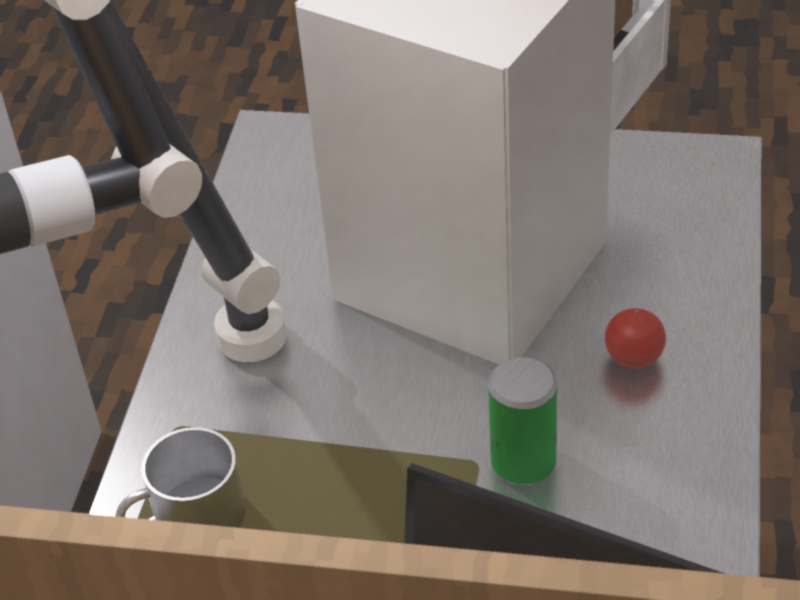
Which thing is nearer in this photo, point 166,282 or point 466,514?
point 466,514

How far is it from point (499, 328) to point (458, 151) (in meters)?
0.226

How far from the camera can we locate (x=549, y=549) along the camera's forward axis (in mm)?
1325

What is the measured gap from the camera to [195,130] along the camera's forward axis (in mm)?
3129

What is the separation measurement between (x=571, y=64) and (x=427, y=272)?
268mm

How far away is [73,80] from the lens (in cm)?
327.3

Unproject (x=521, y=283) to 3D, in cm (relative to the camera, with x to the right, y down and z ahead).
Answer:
(12.4, -1.7, 163.0)

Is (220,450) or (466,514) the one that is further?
(220,450)

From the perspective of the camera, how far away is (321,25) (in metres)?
1.508

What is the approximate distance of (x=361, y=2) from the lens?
150.8cm

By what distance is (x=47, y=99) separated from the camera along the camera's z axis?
3.232 meters

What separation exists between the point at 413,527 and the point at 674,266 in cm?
55.0

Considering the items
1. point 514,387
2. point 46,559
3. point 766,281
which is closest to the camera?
point 46,559

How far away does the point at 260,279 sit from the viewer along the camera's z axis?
5.427ft

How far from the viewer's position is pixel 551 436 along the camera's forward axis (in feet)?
5.062

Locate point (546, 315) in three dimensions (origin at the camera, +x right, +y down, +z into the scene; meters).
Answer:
(0.159, 0.017, 1.729)

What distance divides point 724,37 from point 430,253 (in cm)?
178.5
